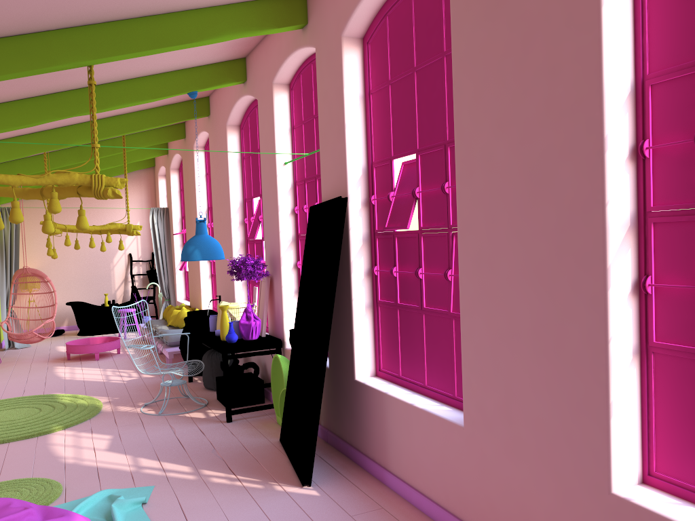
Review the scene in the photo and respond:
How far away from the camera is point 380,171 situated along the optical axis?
4853 mm

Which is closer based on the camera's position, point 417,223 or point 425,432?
point 425,432

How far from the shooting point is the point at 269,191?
6781 millimetres

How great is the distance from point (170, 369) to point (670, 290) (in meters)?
5.87

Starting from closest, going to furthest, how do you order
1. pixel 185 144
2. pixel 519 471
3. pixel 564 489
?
pixel 564 489 < pixel 519 471 < pixel 185 144

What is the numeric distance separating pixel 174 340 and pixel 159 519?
5.40 metres

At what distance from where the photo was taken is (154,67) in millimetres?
6557

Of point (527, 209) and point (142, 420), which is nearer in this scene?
point (527, 209)

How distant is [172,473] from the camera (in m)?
4.98

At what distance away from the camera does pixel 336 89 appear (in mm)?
5001

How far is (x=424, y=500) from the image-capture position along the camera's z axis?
13.3 ft

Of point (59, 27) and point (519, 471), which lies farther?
point (59, 27)

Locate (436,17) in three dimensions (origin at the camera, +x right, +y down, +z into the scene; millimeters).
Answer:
(598, -1672, 4032)

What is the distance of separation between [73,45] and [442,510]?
14.3 ft

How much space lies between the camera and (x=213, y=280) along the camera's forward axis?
417 inches

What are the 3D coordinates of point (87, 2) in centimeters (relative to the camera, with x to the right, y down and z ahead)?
(-185, -188, 427)

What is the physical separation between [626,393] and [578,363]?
0.23 metres

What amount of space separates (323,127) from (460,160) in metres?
2.07

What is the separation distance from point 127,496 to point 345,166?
3.06 m

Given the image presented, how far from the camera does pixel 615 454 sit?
2666mm

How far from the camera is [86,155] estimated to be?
33.7ft

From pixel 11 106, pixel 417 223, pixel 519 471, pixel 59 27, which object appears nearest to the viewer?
pixel 519 471

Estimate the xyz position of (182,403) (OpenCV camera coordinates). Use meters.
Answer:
(-1.96, 1.62, 7.18)
